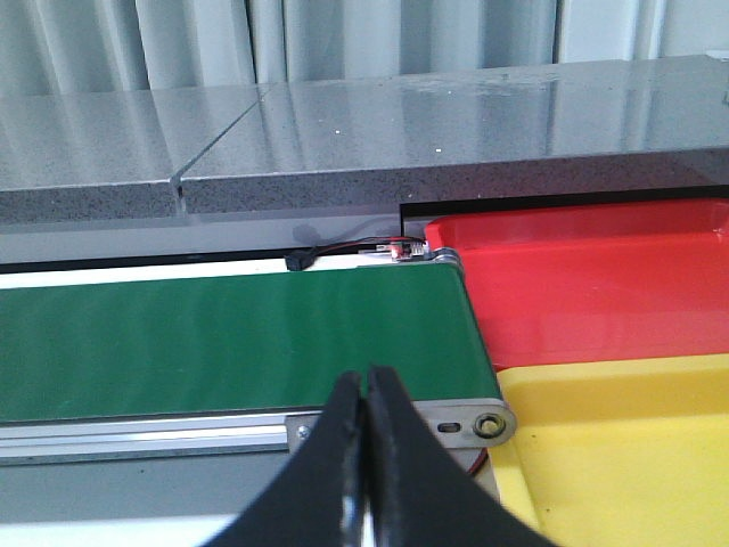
If this picture were projected onto a screen, which side would the red tray near column 592, row 291 be on for the audience in front: left or right?
[1] right
[2] left
-> [1] right
Would the yellow tray near column 627, row 446 get closer to the centre if the camera's view shifted left?
[1] no
[2] yes
-> [1] no
Does dragging the yellow tray near column 627, row 446 leftward take it away from the middle of the image?
[1] yes
[2] no
-> [2] no
